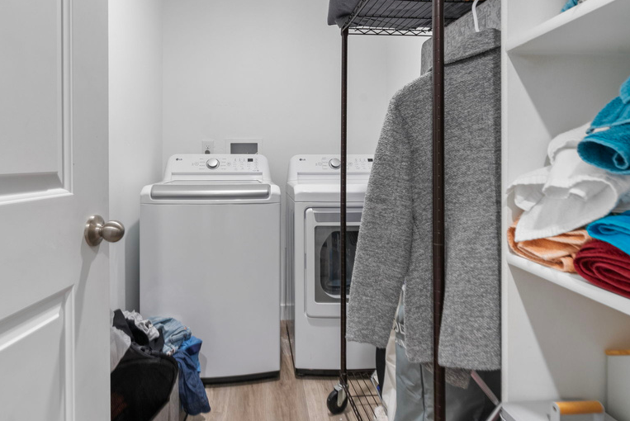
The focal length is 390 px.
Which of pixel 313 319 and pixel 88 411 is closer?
pixel 88 411

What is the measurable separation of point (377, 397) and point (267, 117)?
1.78 m

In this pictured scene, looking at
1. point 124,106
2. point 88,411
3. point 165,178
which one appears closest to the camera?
point 88,411

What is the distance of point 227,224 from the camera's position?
1766 mm

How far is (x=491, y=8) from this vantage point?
944 millimetres

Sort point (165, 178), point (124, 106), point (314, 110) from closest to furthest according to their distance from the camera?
point (124, 106) < point (165, 178) < point (314, 110)

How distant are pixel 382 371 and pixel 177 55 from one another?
2.23 m

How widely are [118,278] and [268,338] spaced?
0.74 metres

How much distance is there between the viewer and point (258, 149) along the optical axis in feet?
8.63

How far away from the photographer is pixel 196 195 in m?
1.74

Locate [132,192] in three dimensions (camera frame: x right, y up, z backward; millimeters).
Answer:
(-935, 92, -1922)

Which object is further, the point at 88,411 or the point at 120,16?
the point at 120,16

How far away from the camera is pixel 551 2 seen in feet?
2.36

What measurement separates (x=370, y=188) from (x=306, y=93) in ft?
6.25

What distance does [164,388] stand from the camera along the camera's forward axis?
1303mm

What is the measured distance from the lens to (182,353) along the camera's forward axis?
1.53 m

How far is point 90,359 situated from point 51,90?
48 centimetres

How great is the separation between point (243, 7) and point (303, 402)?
93.2 inches

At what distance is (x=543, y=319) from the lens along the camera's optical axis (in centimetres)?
77

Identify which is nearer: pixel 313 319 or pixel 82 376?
pixel 82 376

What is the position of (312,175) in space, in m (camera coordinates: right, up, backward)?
(-0.02, 0.22, -2.41)

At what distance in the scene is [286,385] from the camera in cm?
188

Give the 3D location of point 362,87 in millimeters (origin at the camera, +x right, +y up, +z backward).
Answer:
(320, 864, -2728)
